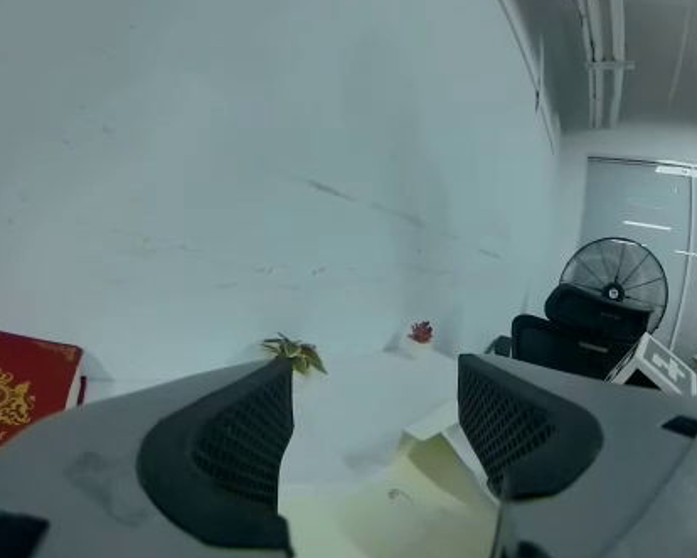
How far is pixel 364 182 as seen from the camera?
421mm

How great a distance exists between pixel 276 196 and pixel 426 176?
36.1 cm

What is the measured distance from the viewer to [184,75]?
8.20 inches

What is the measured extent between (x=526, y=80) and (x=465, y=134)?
34.11 inches

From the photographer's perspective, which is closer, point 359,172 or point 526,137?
point 359,172

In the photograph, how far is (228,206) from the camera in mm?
297

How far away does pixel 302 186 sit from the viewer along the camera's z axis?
351 millimetres

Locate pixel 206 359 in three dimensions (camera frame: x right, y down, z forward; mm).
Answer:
(-195, 115, 333)

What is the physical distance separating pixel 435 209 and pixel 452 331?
447mm

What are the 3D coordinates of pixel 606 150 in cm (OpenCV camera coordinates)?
(247.8, -113.2, 150.9)

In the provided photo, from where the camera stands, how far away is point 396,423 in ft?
1.130

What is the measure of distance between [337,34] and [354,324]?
520 mm

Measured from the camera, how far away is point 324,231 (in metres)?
0.399

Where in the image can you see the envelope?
[389,547]

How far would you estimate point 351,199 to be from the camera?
41.3 centimetres

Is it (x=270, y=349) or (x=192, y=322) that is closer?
(x=192, y=322)

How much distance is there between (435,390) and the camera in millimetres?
452

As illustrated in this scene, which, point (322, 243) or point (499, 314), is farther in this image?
point (499, 314)
